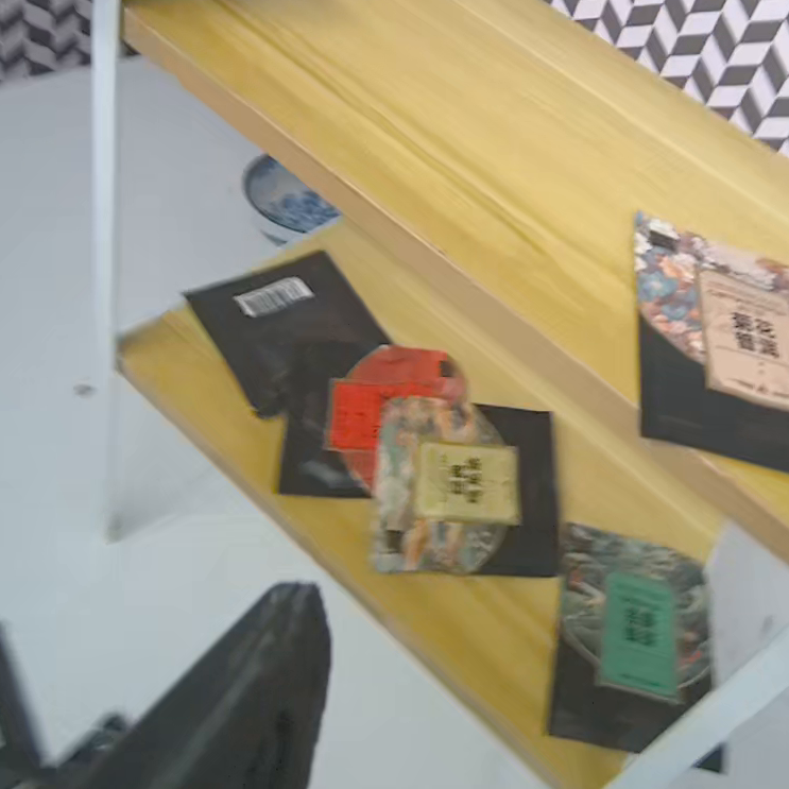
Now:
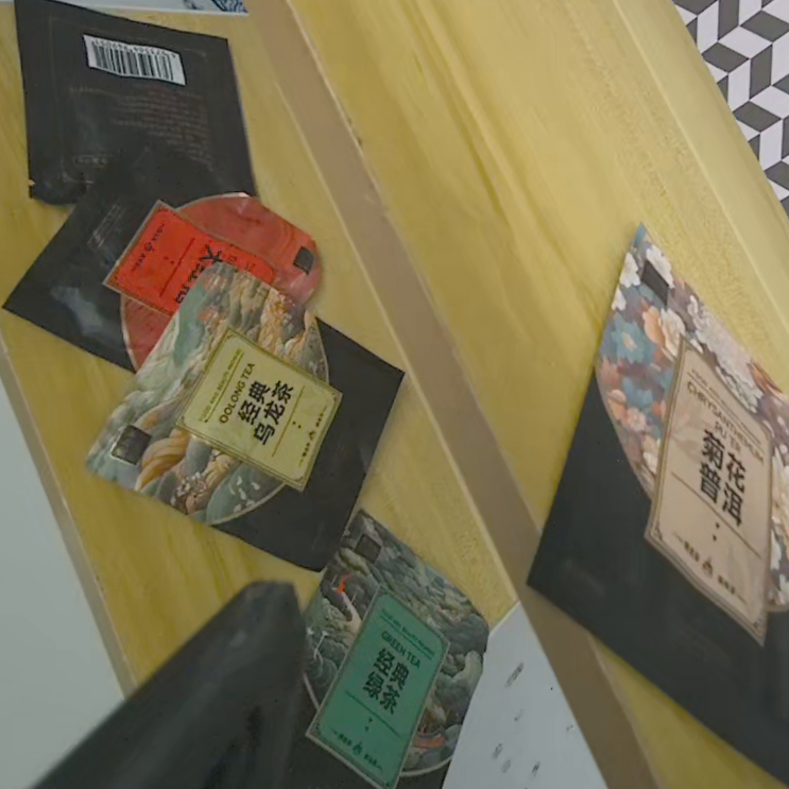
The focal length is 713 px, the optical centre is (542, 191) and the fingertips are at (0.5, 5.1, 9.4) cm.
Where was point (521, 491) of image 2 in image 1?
[619, 394]
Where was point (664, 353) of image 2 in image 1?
[684, 280]
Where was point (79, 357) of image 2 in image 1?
[334, 503]
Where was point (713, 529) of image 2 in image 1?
[758, 367]
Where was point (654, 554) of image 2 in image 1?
[719, 394]
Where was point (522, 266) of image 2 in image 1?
[567, 274]
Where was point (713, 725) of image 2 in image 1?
out of view
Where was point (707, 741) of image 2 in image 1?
out of view
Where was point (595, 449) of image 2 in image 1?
[655, 353]
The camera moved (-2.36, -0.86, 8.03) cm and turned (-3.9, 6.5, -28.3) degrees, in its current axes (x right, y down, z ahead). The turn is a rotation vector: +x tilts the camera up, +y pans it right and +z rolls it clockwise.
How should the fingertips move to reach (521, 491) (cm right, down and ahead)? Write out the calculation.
Same point in image 1: (619, 394)
Lens distortion: small
With the camera's turn undone = (619, 394) rotated by (3.9, -6.5, 28.3) degrees = (448, 337)
Disparity in y = 337 - 491 = -154 px
Pixels from centre = 337 - 191 = 146 px
Depth = (focal length * move down - pixels from centre * move ahead) / disparity = (713 * (-0.86) - 146 * 8.03) / (-154) = (-613.18 - 1172.38) / (-154) = -1785.56 / (-154) = 11.6 cm
Right of the camera ≈ -0.4 cm
Down from the camera ≈ 4.5 cm
From the fingertips = (right, down, depth) - fingertips = (-0.4, 4.5, 11.6) - (0.5, 5.1, 9.4) = (-0.9, -0.6, 2.2) cm
Between the fingers? no
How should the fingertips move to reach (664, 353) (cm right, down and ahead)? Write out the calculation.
Same point in image 1: (684, 280)
Lens distortion: small
With the camera's turn undone = (684, 280) rotated by (3.9, -6.5, 28.3) degrees = (558, 268)
Disparity in x = 558 - 664 = -106 px
Pixels from centre = 558 - 542 = 16 px
Depth = (focal length * move right - pixels from centre * move ahead) / disparity = (713 * (-2.36) - 16 * 8.03) / (-106) = (-1682.68 - 128.48) / (-106) = -1811.16 / (-106) = 17.1 cm
Right of the camera ≈ 2.9 cm
Down from the camera ≈ 3.6 cm
From the fingertips = (right, down, depth) - fingertips = (2.9, 3.6, 17.1) - (0.5, 5.1, 9.4) = (2.4, -1.5, 7.7) cm
Between the fingers? no
